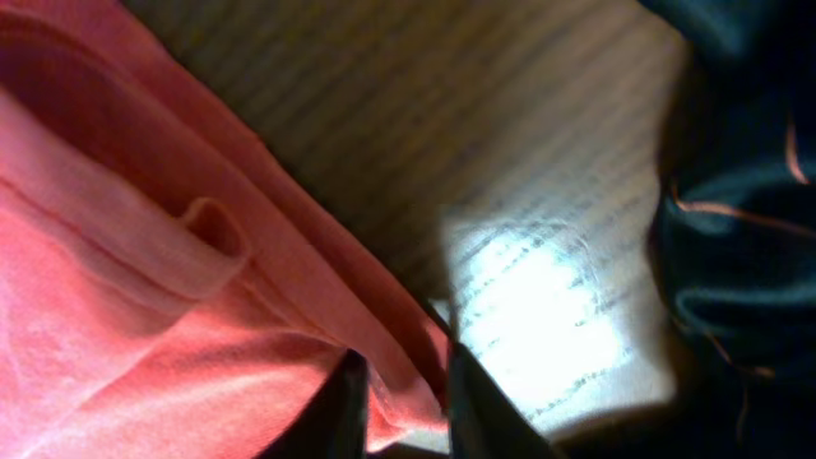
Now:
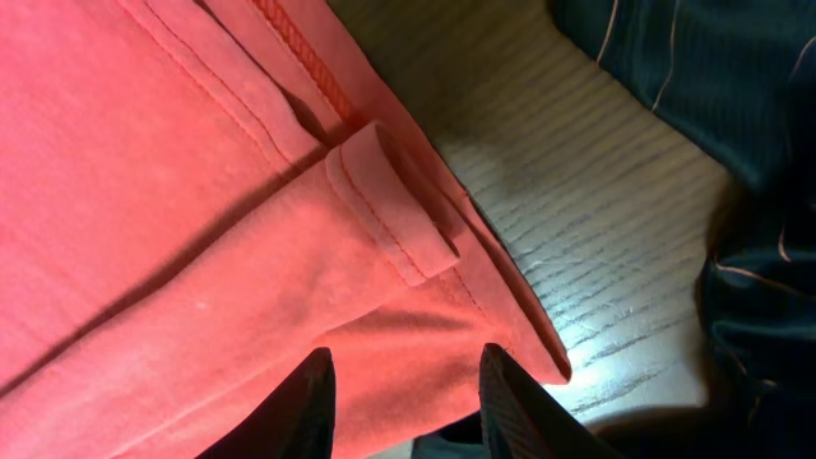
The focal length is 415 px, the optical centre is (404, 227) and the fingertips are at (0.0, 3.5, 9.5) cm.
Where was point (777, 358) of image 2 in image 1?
[774, 335]
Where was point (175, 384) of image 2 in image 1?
out of view
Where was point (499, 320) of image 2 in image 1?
[346, 340]
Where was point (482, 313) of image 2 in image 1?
[322, 332]
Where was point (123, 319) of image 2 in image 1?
out of view
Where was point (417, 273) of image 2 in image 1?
[170, 297]
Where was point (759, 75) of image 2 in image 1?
out of view
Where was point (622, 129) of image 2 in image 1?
out of view
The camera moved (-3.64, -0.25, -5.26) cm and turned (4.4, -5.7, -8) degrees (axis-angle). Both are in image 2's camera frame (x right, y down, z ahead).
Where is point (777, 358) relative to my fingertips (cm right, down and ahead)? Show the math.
Match in image 1: (774, 335)
Lens distortion: small
Corrected for the turn = (774, 335) rotated by (-4.4, 5.7, 8) degrees = (844, 444)
Shift in y = 444 - 358 = 86 px
Pixels from centre = 444 - 227 = 217 px
Depth = (focal length × move down - pixels from centre × move ahead) / shift = (415 × (-0.25) - 217 × (-5.26)) / 86 = (-103.75 - (-1141.42)) / 86 = 1037.67 / 86 = 12.1 cm
Right of the camera = (x - centre x) × depth / focal length = (777 - 404) × 12.1 / 415 = 10.9 cm
Down from the camera = (y - centre y) × depth / focal length = (358 - 227) × 12.1 / 415 = 3.8 cm
Offset = (right, down, depth) - fingertips = (10.9, 3.8, 12.1) - (0.0, 3.5, 9.5) = (10.9, 0.3, 2.6) cm
Would closing now pinch that exact spot? no
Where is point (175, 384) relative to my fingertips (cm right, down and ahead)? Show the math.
Match in image 1: out of view, so can't triangulate
Depth by eye ≈ 16.9 cm
Right of the camera = (x - centre x) × depth / focal length = (175 - 404) × 16.9 / 415 = -9.3 cm
Down from the camera = (y - centre y) × depth / focal length = (384 - 227) × 16.9 / 415 = 6.4 cm
Offset = (right, down, depth) - fingertips = (-9.3, 6.4, 16.9) - (0.0, 3.5, 9.5) = (-9.3, 2.9, 7.4) cm
Would closing now pinch that exact spot? no
